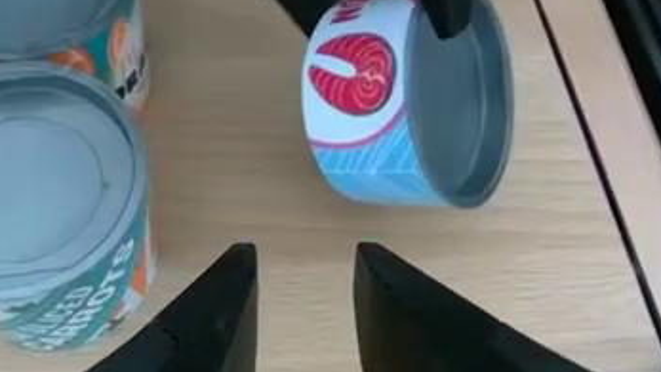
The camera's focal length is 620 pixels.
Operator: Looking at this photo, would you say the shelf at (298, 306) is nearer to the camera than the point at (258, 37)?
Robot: yep
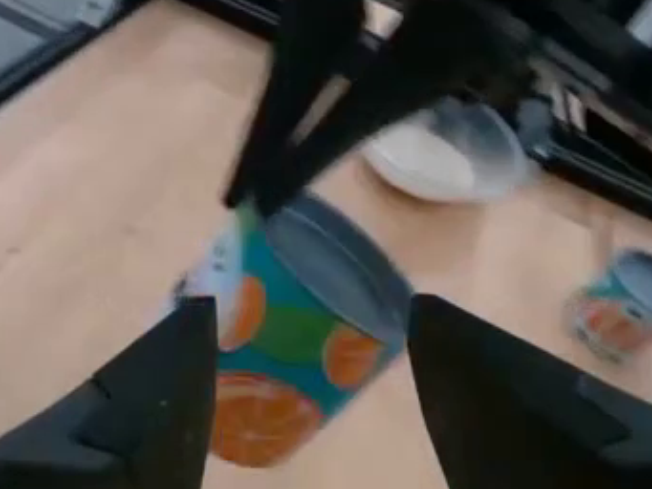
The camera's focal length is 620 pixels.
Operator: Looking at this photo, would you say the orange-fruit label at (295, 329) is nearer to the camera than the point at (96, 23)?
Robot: yep
